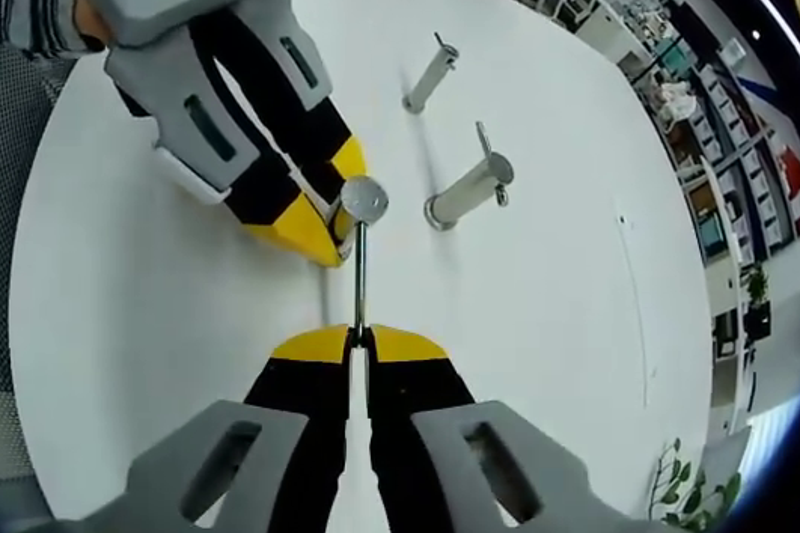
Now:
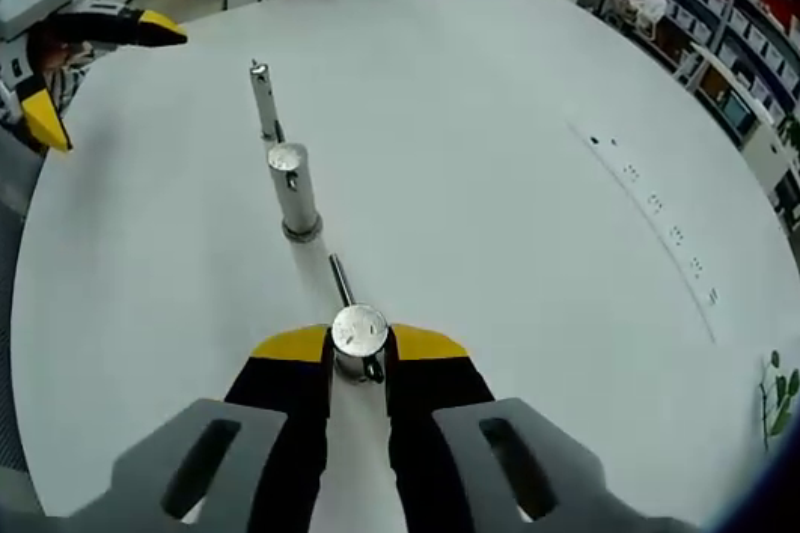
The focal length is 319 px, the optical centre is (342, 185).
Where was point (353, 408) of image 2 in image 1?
hidden
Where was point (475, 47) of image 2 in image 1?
[561, 95]
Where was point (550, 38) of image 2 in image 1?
[609, 111]
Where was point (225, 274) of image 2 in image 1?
[367, 244]
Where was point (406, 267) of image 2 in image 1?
[507, 278]
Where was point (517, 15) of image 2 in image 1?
[589, 76]
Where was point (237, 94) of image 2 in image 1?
[372, 43]
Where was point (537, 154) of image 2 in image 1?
[589, 215]
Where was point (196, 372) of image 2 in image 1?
hidden
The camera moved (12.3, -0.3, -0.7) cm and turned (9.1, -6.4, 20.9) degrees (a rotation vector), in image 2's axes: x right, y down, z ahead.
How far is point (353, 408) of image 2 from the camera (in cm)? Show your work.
Match in image 1: hidden, so can't triangulate
Depth by eye ≈ 13.2 cm
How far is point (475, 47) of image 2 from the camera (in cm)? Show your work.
Match in image 1: (561, 95)
Lens distortion: too large to triangulate
Depth by eye ≈ 36.4 cm
